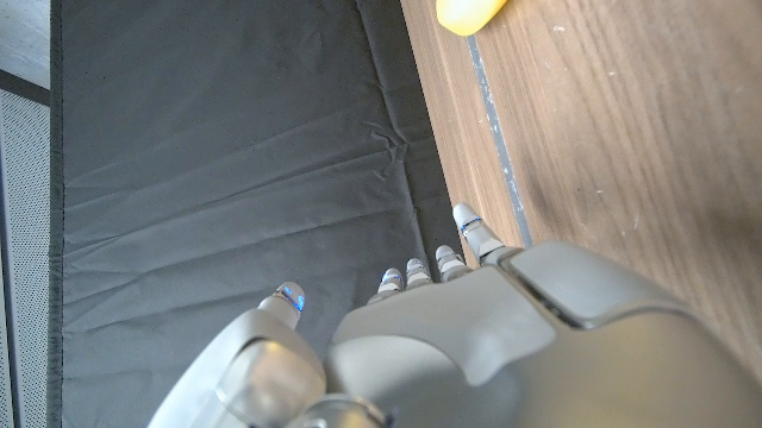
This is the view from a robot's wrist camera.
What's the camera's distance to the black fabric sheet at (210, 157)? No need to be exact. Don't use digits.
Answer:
fifty-five centimetres
